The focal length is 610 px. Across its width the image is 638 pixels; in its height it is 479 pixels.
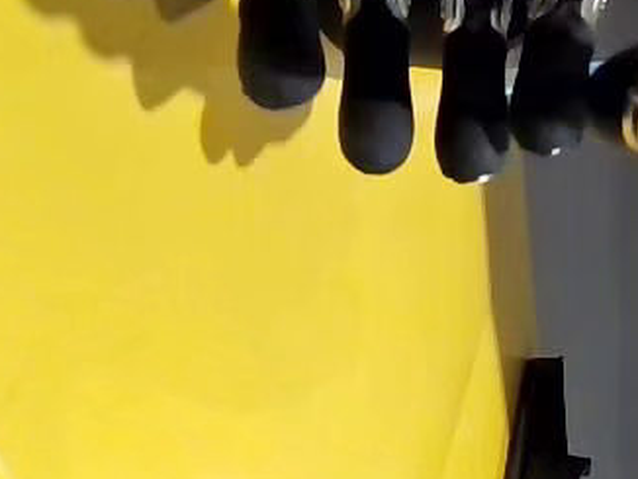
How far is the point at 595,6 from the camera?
9.9 cm

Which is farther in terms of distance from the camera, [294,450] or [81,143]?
[294,450]

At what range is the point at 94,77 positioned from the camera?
0.402 ft

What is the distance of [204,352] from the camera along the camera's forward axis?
145mm

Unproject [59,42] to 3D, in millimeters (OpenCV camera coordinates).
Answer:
(-45, -35, 116)

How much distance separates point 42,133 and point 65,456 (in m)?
0.057

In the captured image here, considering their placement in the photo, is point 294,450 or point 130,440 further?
point 294,450

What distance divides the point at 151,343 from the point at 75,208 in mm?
32

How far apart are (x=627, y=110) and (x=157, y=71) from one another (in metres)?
0.093

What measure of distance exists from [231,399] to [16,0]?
0.094m

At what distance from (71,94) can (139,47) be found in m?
0.018

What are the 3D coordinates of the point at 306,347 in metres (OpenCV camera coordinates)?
(-0.003, 0.030, 0.182)

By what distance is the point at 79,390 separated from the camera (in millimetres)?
122

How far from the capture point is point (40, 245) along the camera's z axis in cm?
11.6

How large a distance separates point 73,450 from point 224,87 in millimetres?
80

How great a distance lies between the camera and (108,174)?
0.409ft

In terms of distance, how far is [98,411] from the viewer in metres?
0.126

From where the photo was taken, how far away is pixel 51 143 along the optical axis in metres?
0.117

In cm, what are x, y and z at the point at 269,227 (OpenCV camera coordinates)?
(-1.2, -0.3, 16.3)

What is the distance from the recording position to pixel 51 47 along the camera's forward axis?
0.115 metres
